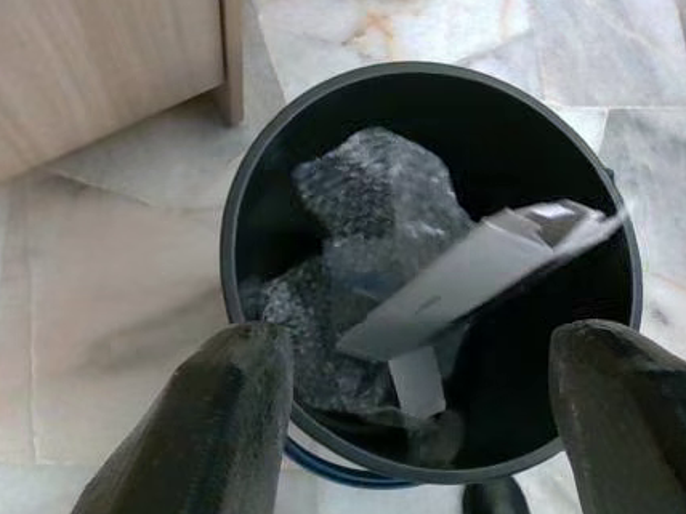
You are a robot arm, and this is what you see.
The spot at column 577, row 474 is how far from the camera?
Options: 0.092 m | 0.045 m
0.092 m
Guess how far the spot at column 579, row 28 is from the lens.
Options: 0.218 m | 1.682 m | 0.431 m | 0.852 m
0.852 m
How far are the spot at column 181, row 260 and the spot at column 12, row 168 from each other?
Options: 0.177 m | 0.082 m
0.177 m
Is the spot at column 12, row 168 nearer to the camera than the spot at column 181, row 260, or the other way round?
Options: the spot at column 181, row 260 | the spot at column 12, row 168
the spot at column 12, row 168
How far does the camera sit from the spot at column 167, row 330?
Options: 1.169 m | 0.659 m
0.659 m
